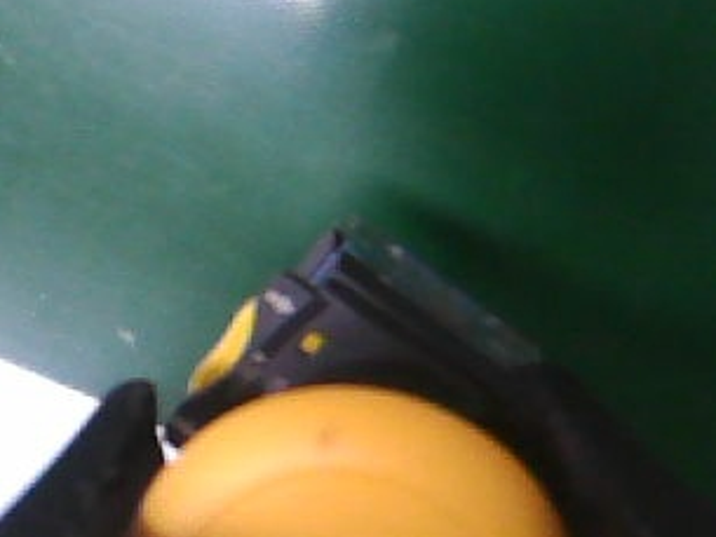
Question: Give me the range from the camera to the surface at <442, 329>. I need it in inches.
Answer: 4.3 in

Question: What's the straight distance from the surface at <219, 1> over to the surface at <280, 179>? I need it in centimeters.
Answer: 3.0 cm

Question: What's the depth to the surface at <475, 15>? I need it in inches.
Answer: 7.0 in

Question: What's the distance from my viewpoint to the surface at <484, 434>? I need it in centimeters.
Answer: 9.7 cm

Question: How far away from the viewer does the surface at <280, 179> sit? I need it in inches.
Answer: 7.4 in

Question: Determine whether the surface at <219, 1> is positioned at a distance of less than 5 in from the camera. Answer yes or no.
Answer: no

